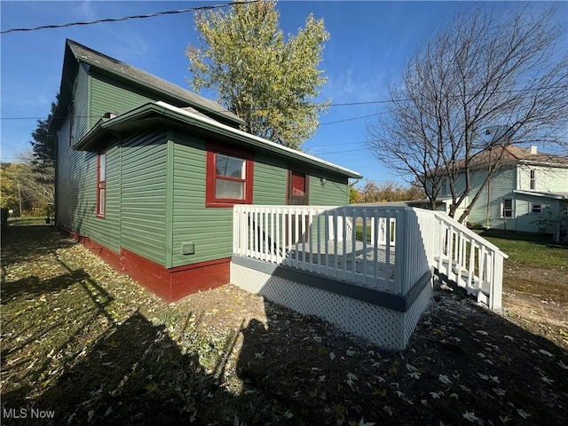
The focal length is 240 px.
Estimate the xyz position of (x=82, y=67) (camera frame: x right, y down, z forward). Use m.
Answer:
(-6.72, -4.86, 8.13)

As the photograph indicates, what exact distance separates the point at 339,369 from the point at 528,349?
262 cm

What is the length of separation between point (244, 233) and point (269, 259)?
82cm

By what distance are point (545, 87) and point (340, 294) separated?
9137 millimetres

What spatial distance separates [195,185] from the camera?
14.8 ft

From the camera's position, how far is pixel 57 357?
9.12 ft

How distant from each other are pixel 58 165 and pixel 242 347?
54.1 feet

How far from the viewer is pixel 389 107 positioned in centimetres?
965

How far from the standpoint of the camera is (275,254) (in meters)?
4.53

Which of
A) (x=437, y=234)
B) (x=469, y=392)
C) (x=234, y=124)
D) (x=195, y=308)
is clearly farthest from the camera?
(x=234, y=124)

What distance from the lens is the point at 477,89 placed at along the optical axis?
7.59 metres

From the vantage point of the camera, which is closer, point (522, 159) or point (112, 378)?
point (112, 378)

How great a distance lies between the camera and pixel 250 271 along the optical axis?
4.82 metres

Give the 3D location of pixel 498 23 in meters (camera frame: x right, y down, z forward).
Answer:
(6.17, -5.45, 7.03)

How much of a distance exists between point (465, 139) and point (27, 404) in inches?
430

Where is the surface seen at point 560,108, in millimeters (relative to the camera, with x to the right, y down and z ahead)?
(8128, -3066, 7184)

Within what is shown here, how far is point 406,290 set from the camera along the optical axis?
3.06 meters

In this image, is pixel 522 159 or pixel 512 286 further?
pixel 522 159

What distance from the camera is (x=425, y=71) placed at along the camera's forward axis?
8.20m

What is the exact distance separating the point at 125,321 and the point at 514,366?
506 centimetres

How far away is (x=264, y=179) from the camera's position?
597 cm

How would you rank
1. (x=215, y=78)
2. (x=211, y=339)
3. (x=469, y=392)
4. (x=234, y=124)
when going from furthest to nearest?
1. (x=215, y=78)
2. (x=234, y=124)
3. (x=211, y=339)
4. (x=469, y=392)

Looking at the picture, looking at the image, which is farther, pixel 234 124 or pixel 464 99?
pixel 234 124
